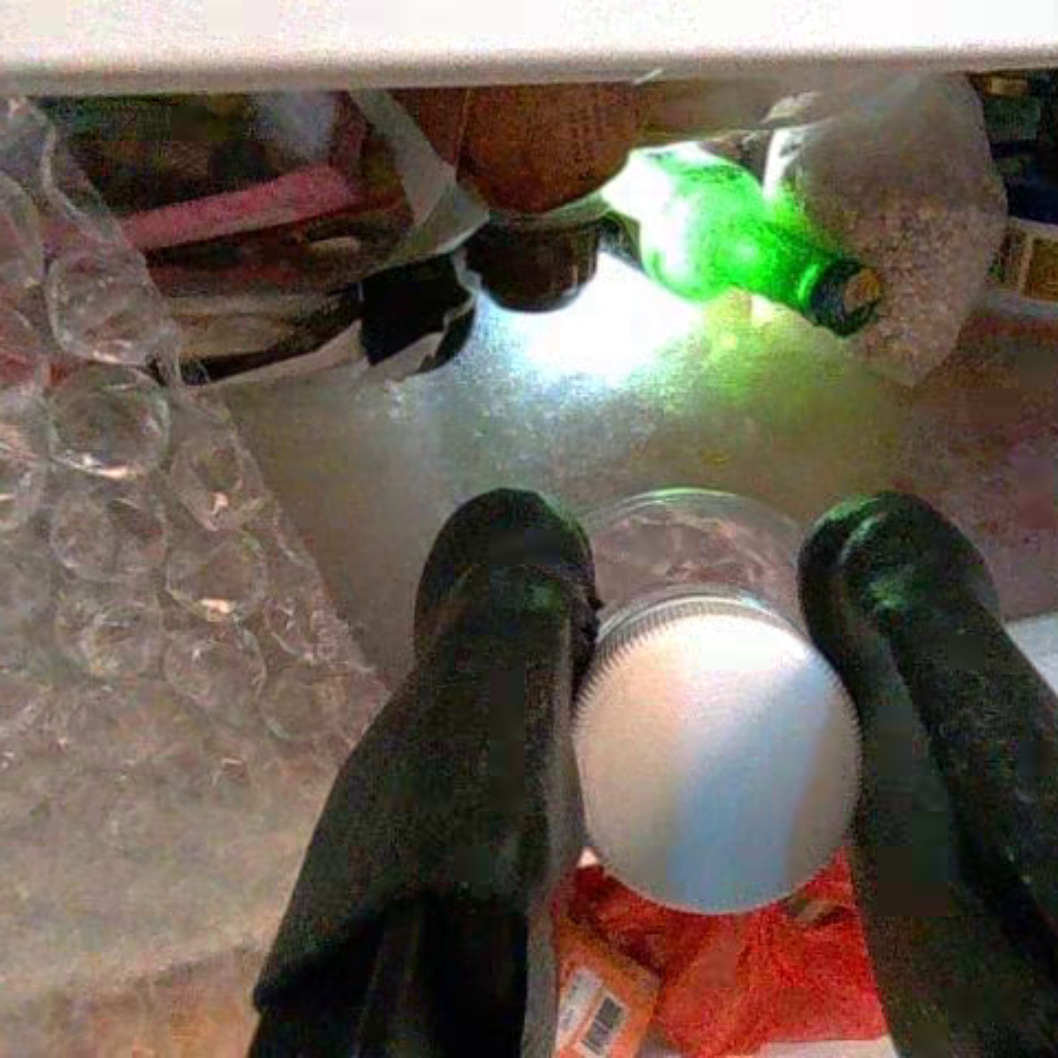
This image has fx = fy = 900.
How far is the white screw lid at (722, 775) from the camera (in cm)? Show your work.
Physical span: about 2.7 cm
Endpoints: (694, 596), (743, 909)
Span in the image = sqrt((743 - 694)^2 + (909 - 596)^2) = 317 px
Depth = focal length * physical span / span in the image = 900 * 2.7 / 317 = 7.7 cm
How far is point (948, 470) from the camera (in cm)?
31.1
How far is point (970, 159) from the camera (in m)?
0.376
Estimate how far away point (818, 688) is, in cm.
7.8
